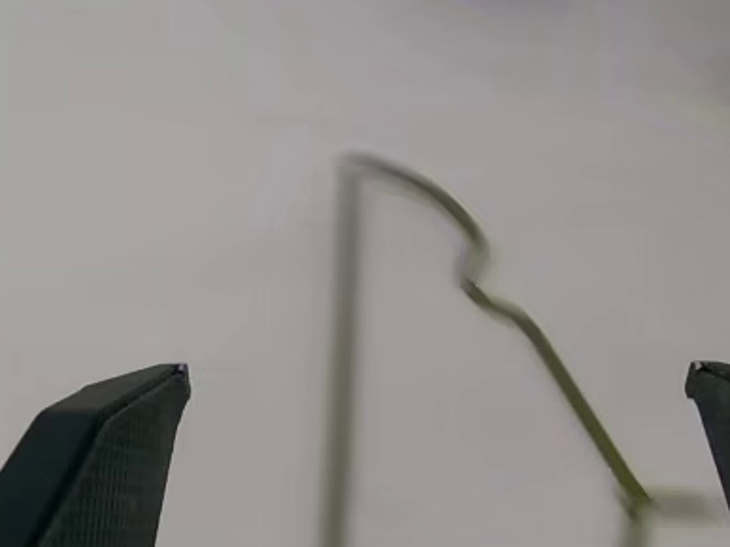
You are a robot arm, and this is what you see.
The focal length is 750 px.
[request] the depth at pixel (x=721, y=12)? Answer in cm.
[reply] 55.7
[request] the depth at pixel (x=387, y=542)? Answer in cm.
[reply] 17.8
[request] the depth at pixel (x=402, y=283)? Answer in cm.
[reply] 25.6
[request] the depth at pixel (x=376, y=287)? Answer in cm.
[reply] 25.2
